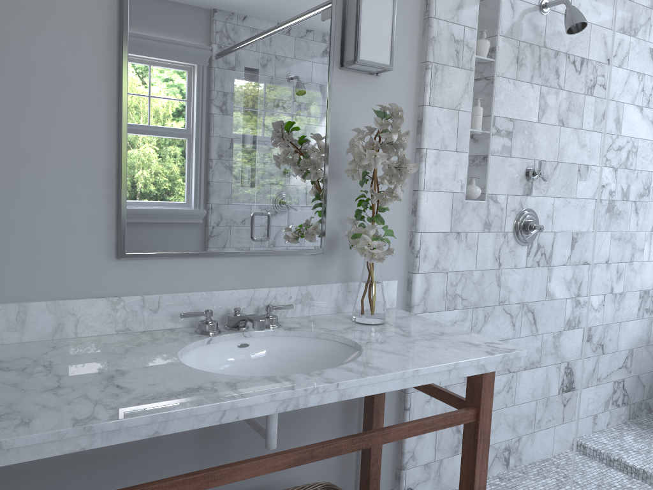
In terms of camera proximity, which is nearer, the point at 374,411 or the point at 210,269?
the point at 210,269

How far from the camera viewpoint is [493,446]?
4.23 metres

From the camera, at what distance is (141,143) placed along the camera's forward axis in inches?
64.0

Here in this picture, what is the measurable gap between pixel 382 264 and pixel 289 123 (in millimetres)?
660

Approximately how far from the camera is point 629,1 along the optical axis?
524 cm

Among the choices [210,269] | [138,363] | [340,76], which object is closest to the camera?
[138,363]

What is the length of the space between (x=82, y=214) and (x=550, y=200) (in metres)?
4.10

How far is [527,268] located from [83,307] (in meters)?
3.76

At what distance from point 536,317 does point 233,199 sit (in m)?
3.34

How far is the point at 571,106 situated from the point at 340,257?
3.86 metres

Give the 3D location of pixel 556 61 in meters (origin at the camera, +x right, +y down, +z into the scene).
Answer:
(2.11, -1.68, 5.18)

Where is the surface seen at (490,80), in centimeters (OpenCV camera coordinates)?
(155, -155, 533)

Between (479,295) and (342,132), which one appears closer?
(342,132)

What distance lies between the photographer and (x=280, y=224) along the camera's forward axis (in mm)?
1893

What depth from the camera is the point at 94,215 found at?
1603 millimetres

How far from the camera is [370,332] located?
181 cm

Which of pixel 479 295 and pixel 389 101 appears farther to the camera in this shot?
pixel 479 295

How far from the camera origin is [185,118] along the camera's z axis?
1.68 m

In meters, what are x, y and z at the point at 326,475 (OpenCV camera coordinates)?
(0.00, 0.87, 2.14)

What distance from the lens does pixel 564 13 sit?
529 cm

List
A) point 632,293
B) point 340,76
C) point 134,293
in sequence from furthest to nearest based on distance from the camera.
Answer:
point 632,293 > point 340,76 > point 134,293

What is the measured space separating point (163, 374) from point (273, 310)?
0.63 metres

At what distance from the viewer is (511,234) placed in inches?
186
